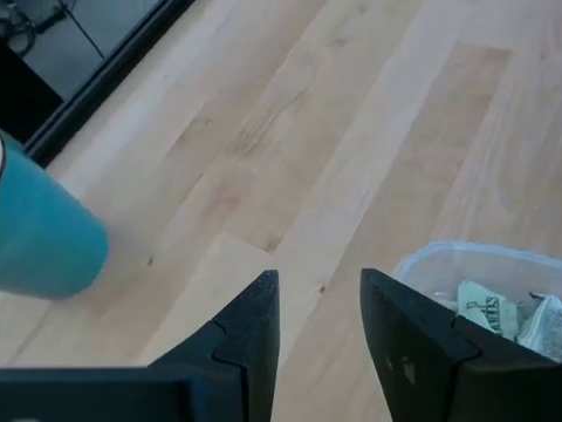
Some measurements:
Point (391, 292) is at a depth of 9 centimetres.
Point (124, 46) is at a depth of 42 centimetres.
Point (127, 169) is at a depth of 35 centimetres.
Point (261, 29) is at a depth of 41 centimetres.
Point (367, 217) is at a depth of 28 centimetres.
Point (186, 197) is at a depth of 33 centimetres.
